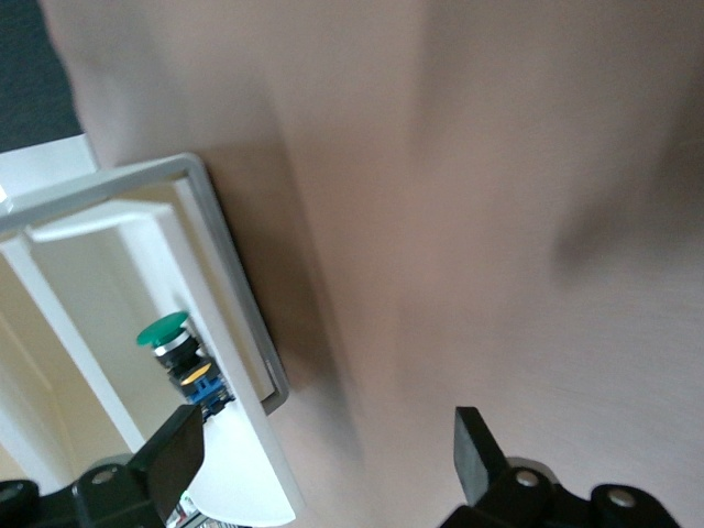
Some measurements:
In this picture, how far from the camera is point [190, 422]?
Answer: roughly 14.1 centimeters
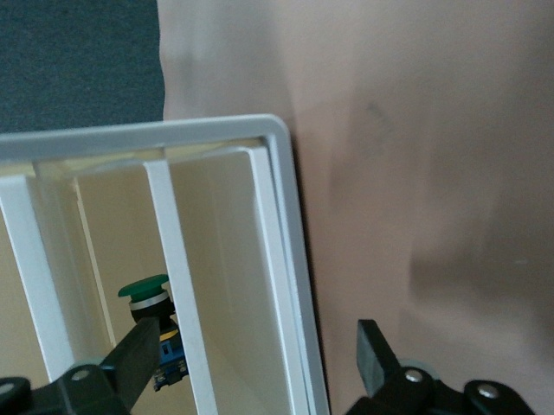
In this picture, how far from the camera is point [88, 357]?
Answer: roughly 20.9 centimeters
